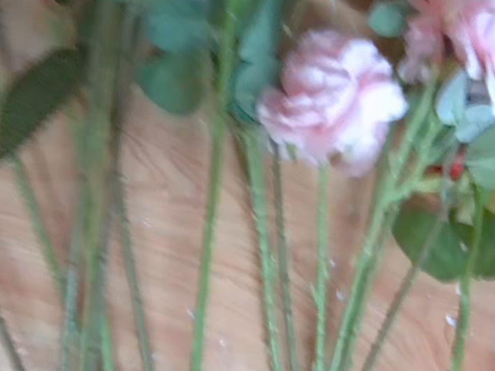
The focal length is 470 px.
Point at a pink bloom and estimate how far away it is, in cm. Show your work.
Pixel: (336, 106)
Opposite edges: (300, 157), (370, 42)
Size in the image = √((370 − 300)² + (157 − 42)²) = 135 px
Actual size ≈ 6.4 cm
Depth = focal length × actual size / size in the image = 470 × 6.4 / 135 = 22.3 cm
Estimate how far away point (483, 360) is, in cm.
29.7
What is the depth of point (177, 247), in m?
0.245
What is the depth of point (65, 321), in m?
0.222
